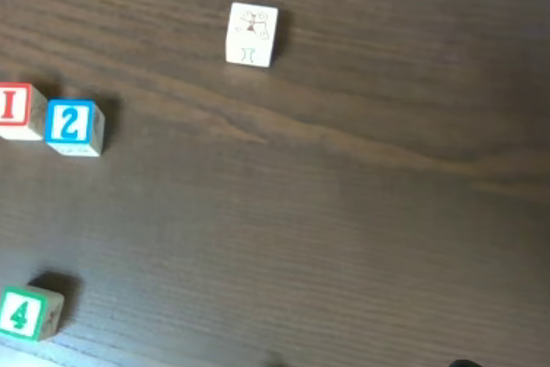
**Would a 2 centimetres slot accommodate the pale block at (252, 24) widthwise? Reply YES or NO.**
NO

**How far into the scene is the pale block at (252, 24), counting from the camera, in cm? No need to be exact. Reply in plain English.**
From where the picture was taken, the pale block at (252, 24) is about 31 centimetres away.

